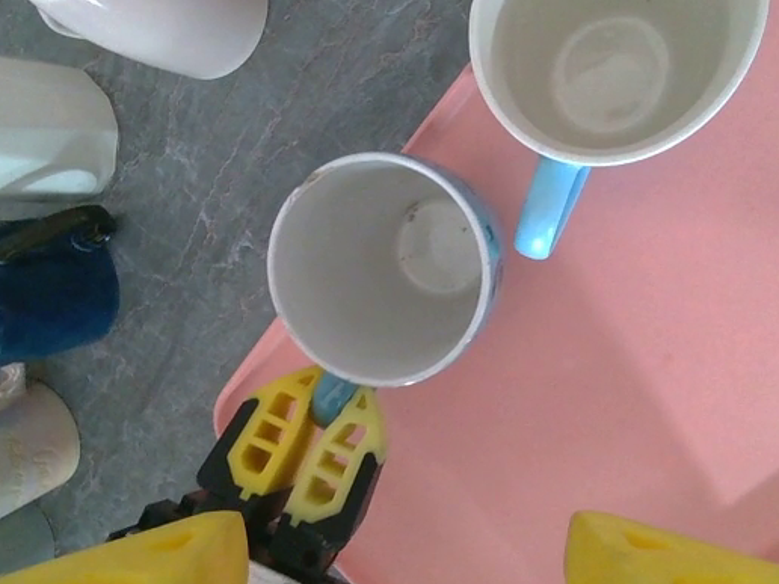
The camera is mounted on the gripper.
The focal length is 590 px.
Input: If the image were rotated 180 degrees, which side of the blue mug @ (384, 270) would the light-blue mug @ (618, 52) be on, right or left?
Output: left
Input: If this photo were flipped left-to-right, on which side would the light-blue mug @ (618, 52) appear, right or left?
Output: left
